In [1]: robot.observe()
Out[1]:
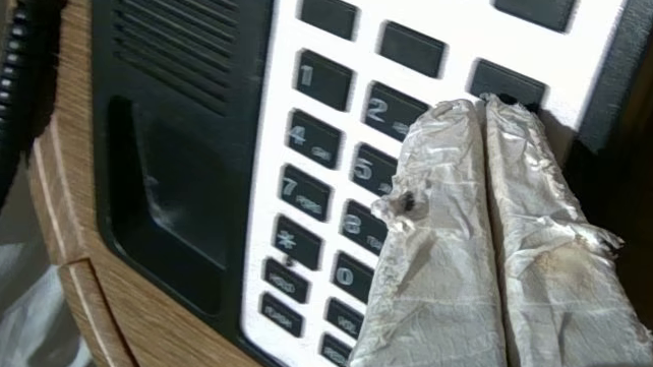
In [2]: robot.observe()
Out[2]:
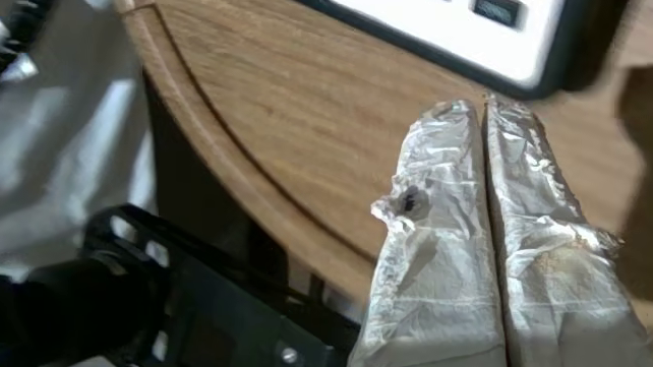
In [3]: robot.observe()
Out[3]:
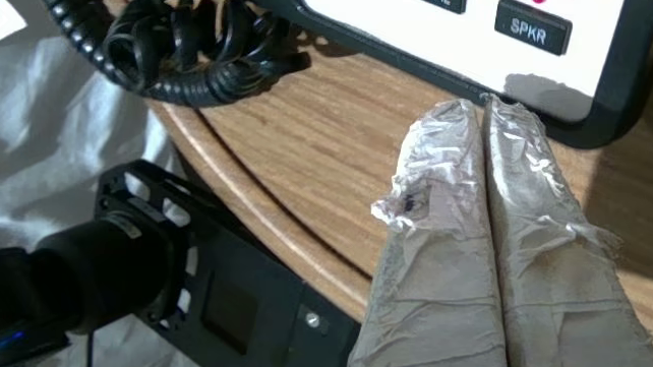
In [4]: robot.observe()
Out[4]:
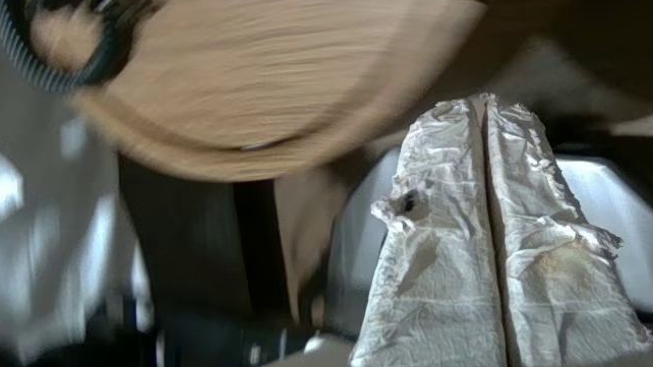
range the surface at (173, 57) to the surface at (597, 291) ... 0.36m
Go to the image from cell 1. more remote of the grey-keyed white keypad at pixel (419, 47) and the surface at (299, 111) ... The surface at (299, 111)
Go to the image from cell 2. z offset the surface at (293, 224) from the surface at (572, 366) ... 0.21m
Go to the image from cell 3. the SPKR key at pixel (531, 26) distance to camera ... 0.11m
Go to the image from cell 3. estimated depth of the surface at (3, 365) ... 0.48m
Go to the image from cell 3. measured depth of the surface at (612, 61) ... 0.11m
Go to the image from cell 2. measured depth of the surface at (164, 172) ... 0.82m
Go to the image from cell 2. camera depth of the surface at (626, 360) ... 0.07m
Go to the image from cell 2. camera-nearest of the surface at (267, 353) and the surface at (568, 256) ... The surface at (568, 256)
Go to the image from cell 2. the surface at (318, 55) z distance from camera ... 0.24m
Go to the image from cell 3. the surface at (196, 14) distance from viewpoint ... 0.17m
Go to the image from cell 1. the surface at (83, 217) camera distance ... 0.28m
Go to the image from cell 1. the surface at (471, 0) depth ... 0.12m
